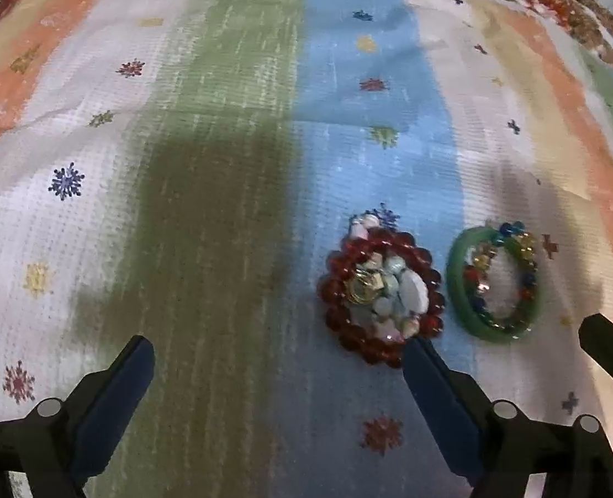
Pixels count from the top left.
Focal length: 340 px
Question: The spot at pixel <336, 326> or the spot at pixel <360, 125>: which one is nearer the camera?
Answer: The spot at pixel <336, 326>.

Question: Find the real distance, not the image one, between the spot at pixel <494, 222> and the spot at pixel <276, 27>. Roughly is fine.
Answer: Approximately 23 centimetres.

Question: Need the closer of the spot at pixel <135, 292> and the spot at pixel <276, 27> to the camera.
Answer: The spot at pixel <135, 292>.

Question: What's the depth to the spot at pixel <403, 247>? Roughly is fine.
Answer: Approximately 19 centimetres.

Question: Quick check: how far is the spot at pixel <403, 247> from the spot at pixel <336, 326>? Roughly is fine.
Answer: Approximately 6 centimetres.

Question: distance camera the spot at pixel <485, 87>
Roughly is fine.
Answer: Approximately 26 centimetres.

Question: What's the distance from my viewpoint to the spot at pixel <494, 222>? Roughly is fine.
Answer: Approximately 20 centimetres.

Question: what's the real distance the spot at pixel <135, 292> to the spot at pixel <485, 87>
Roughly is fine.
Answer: Approximately 33 centimetres.

